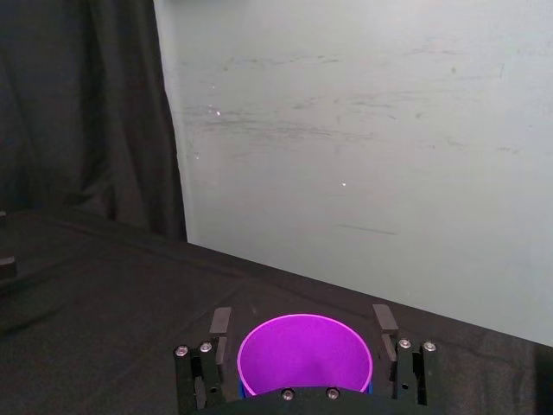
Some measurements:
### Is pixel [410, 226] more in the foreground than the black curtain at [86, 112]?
Yep.

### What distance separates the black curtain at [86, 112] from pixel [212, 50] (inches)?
12.3 in.

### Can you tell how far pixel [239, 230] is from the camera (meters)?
0.875 m.

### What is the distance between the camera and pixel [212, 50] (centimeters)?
75.6 cm.

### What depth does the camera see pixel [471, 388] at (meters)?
0.266 m.

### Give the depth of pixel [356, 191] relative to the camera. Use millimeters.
675 mm.

